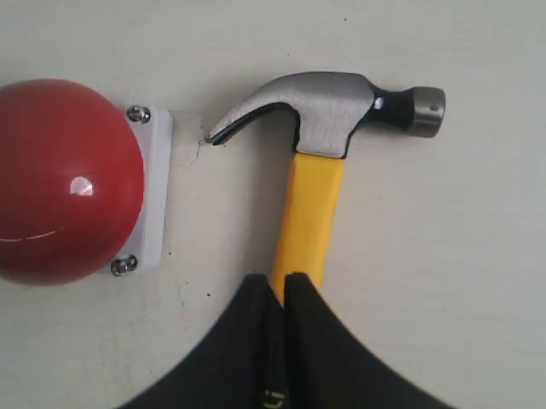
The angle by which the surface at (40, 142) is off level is 26°.
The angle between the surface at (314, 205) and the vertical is 88°.
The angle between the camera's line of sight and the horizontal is 83°.
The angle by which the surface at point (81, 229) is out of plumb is 54°.
